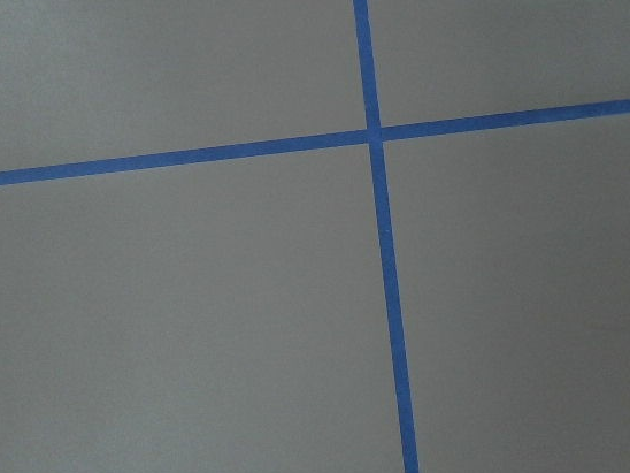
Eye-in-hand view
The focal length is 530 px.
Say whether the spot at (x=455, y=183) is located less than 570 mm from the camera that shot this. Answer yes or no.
Yes.
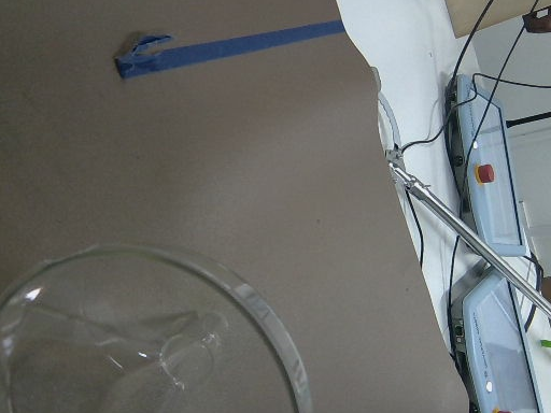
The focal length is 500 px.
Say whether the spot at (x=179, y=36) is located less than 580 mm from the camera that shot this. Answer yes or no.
Yes.
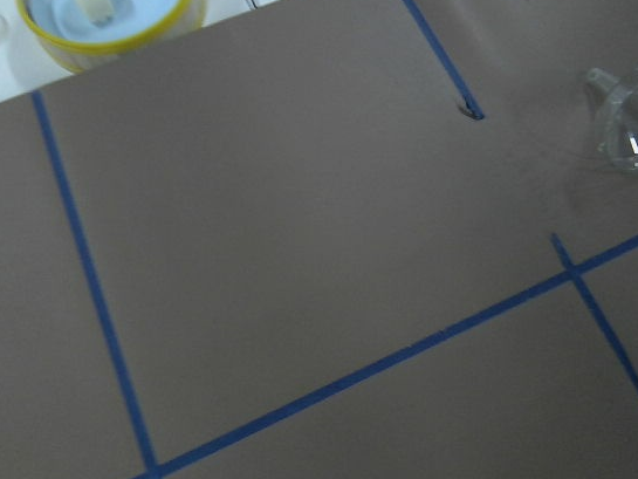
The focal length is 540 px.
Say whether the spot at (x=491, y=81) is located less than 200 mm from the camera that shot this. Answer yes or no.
No.
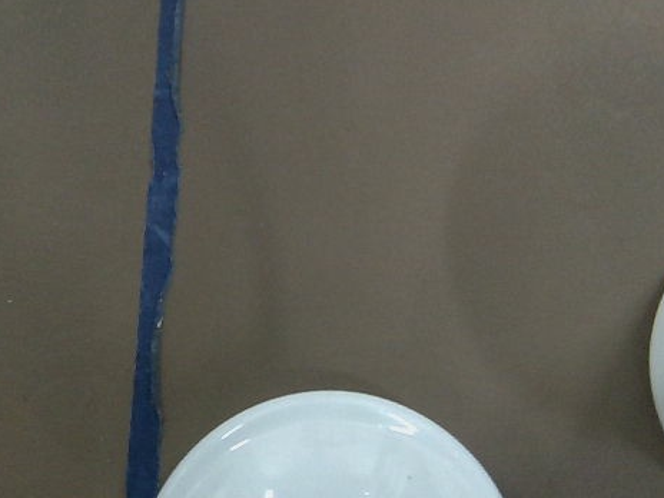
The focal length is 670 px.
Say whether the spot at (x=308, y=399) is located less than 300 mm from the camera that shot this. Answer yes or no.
Yes.
